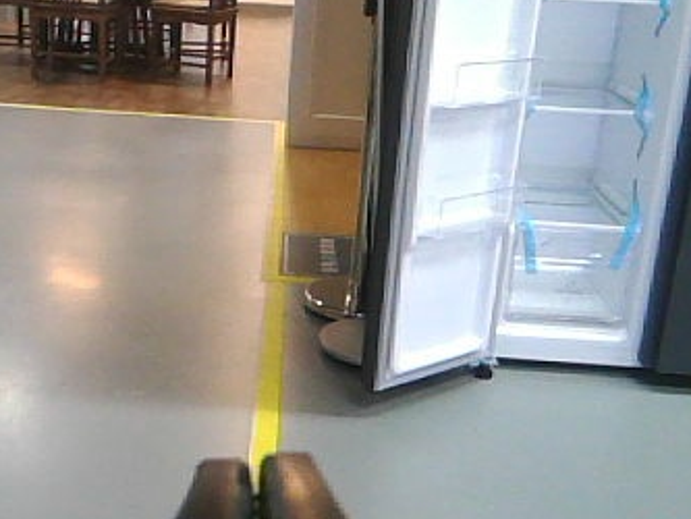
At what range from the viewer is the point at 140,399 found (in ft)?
7.16

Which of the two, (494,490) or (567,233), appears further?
(567,233)

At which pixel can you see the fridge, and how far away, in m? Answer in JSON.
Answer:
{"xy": [590, 75], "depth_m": 2.769}

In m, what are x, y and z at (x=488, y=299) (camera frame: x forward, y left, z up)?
(2.362, -0.321, -0.091)

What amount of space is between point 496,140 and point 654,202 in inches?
17.47

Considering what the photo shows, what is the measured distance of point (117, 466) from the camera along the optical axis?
6.291 feet

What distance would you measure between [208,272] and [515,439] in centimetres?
116.7

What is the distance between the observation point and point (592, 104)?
2771 mm

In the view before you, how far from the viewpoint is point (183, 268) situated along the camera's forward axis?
2996mm

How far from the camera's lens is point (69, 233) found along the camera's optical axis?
10.666ft

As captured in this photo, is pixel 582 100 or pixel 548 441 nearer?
pixel 548 441

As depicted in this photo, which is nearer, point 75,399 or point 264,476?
point 264,476

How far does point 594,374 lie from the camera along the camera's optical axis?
2.50 m

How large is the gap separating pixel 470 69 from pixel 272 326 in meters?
0.89

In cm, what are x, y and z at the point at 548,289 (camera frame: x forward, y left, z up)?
(251.3, -48.3, -7.2)

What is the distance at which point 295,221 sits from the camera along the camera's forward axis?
3.56 meters

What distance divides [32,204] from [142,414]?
1655 millimetres

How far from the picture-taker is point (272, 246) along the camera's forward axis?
3.28m
